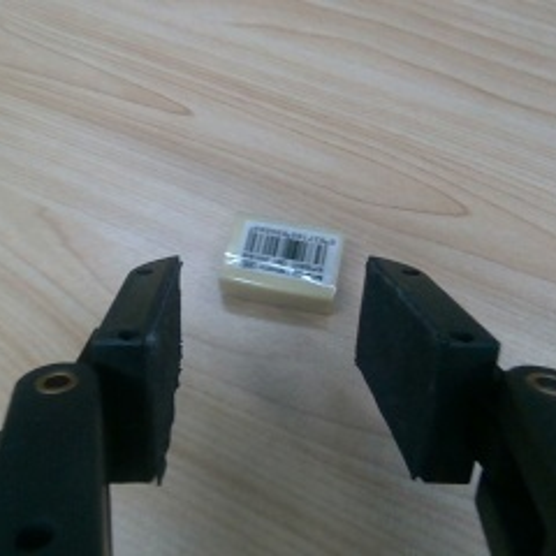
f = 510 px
Could you tell me the width of the eraser? [m] Leave out the unit.
0.022
The eraser length? [m] Leave out the unit.
0.032
